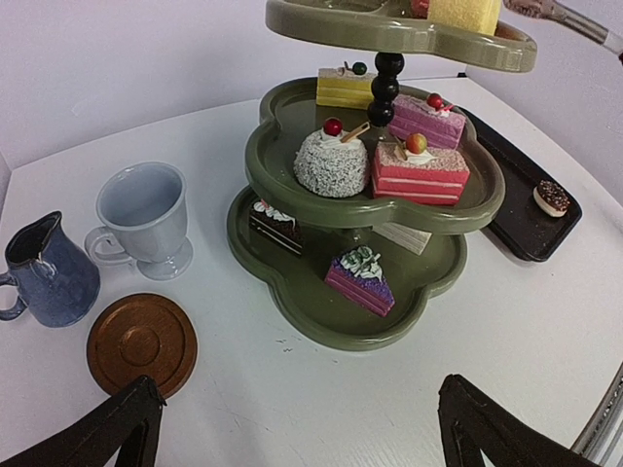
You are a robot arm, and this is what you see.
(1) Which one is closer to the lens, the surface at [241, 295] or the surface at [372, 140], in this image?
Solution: the surface at [372, 140]
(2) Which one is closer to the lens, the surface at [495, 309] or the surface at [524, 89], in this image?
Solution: the surface at [495, 309]
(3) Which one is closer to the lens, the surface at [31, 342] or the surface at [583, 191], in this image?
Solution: the surface at [31, 342]
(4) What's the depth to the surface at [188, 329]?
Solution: about 283 mm
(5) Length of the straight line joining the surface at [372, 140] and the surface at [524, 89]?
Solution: about 745 mm
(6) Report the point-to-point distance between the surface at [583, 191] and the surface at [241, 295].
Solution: about 684 mm
